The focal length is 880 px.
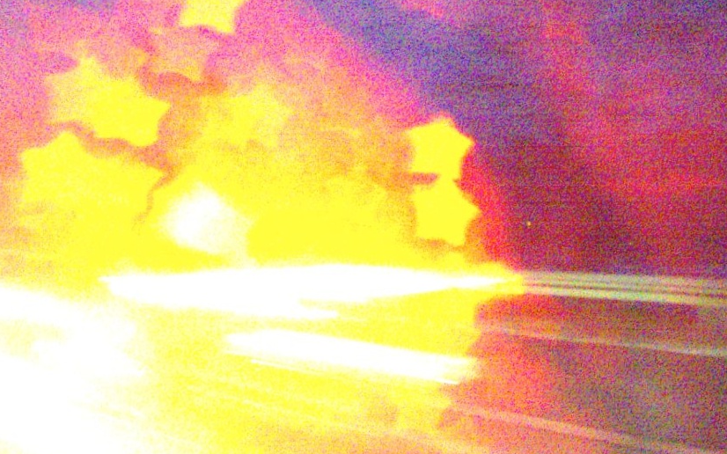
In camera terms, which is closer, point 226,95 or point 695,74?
point 695,74

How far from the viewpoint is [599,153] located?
29.8m

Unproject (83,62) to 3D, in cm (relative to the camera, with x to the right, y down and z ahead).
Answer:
(-1588, -927, 5319)

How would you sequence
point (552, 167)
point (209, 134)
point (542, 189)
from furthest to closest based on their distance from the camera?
point (209, 134) → point (542, 189) → point (552, 167)

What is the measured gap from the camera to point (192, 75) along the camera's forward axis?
68.7 metres

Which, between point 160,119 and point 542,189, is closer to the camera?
point 542,189

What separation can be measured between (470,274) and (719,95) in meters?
25.1

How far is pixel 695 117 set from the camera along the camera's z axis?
22186mm

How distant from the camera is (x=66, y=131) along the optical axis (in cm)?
5504

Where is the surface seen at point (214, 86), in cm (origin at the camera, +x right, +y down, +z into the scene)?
(-1036, -974, 6431)

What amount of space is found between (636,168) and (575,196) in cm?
454

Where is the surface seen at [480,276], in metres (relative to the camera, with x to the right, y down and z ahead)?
(0.50, 0.20, 3.65)

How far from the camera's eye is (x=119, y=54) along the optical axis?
6222cm

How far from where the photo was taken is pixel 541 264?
3.84 m

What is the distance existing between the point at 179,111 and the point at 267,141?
23.2 feet

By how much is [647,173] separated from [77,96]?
36.5 m

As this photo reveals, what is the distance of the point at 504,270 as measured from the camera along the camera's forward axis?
143 inches

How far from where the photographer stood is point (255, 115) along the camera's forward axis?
67052mm

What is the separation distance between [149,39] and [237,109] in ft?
24.6

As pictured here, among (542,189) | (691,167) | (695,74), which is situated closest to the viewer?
(695,74)

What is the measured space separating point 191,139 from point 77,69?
10.8 meters

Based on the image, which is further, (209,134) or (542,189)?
(209,134)

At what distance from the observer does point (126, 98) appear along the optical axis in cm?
6542
